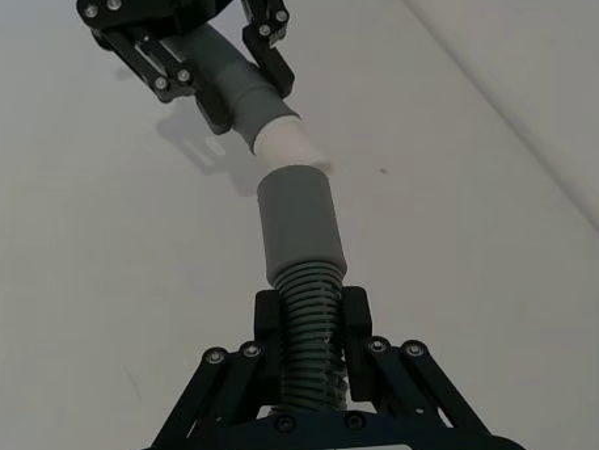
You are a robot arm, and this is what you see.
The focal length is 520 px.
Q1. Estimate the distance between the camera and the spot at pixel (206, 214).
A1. 0.316 metres

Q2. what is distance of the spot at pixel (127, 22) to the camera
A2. 0.204 metres

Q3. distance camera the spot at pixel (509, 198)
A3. 0.408 metres

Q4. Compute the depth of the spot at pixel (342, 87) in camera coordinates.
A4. 0.434 metres

